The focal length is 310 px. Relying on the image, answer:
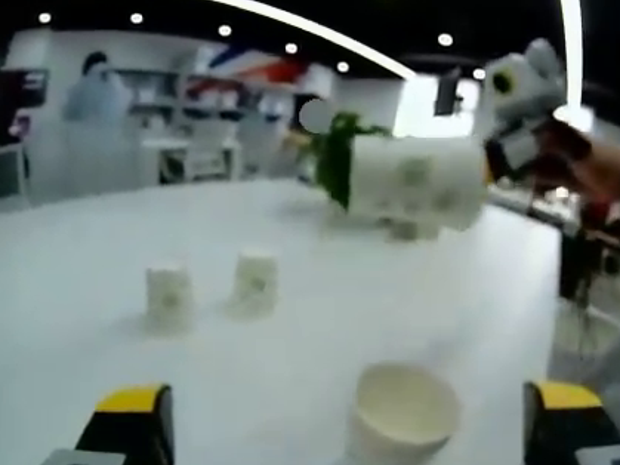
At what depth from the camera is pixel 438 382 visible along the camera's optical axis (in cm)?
18.4

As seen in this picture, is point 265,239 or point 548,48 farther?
point 265,239

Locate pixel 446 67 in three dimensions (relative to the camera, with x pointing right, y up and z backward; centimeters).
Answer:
(238.6, 306.9, -481.1)

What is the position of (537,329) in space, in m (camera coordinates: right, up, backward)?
(0.397, -0.166, -0.429)

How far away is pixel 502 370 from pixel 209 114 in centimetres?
546.5

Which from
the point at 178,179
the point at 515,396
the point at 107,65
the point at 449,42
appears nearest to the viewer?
the point at 515,396

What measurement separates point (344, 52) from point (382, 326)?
6.671 meters

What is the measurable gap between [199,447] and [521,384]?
14.83 inches

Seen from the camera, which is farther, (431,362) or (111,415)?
(431,362)

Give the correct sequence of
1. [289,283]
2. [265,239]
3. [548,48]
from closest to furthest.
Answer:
[548,48] → [289,283] → [265,239]

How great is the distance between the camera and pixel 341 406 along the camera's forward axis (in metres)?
0.272

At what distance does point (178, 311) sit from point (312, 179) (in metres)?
1.093

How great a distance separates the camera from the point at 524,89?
21.5 cm

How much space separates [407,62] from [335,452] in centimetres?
631.3

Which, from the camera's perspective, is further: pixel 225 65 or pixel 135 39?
pixel 225 65

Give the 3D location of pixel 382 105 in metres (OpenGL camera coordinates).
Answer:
(1.401, 2.559, -5.866)

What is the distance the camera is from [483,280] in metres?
0.609

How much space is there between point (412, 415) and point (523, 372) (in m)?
0.285

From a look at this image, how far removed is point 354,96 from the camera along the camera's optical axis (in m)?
6.249

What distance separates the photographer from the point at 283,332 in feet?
1.245

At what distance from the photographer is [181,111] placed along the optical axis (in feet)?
15.005

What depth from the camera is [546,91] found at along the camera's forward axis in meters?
0.203

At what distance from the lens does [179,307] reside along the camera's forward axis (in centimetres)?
33.5
